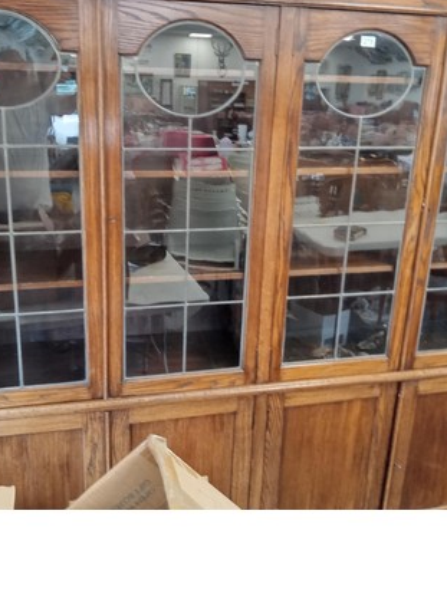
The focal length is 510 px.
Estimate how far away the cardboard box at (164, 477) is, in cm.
97.9
